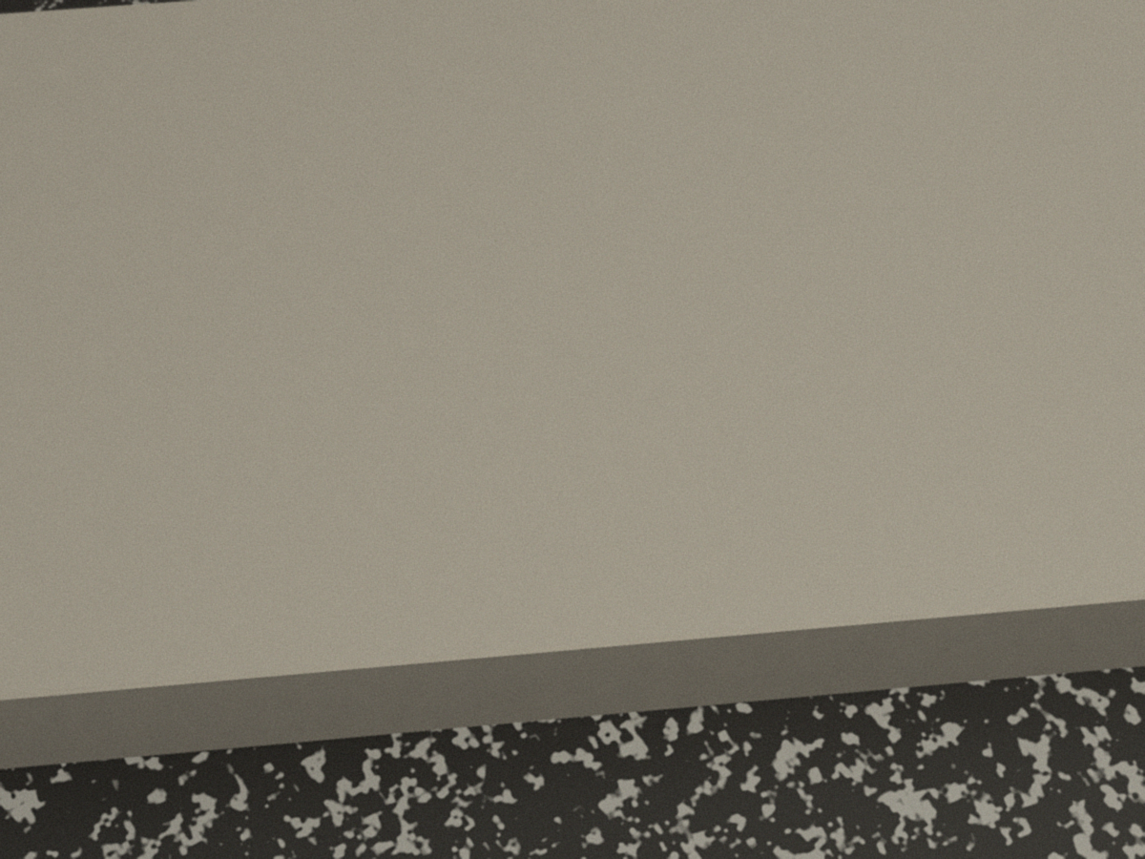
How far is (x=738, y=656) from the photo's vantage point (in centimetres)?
34.8

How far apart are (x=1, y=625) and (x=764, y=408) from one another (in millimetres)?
139

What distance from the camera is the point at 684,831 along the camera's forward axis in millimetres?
355

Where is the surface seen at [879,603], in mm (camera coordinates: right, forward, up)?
(53, 343, -30)

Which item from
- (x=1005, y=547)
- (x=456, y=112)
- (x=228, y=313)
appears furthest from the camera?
(x=456, y=112)

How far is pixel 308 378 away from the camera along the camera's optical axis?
366mm

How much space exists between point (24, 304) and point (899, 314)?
0.16m

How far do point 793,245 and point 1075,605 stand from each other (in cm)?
8.7

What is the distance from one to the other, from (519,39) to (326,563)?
0.406 ft

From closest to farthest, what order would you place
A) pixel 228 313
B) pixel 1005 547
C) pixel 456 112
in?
pixel 1005 547 → pixel 228 313 → pixel 456 112

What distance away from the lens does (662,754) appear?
36.2cm

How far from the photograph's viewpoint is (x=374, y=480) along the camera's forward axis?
1.164 ft

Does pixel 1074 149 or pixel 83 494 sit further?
pixel 1074 149

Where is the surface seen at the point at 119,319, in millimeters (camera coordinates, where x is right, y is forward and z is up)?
(-84, 372, 21)

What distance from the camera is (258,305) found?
374 millimetres

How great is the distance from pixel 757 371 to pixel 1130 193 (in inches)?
3.35

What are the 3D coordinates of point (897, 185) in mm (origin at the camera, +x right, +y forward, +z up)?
(63, 389, 47)

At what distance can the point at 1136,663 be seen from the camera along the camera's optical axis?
369 millimetres

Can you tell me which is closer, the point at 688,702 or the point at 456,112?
the point at 688,702

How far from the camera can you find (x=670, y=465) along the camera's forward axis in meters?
0.36

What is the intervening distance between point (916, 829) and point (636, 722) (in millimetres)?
53

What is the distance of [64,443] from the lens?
0.36 metres
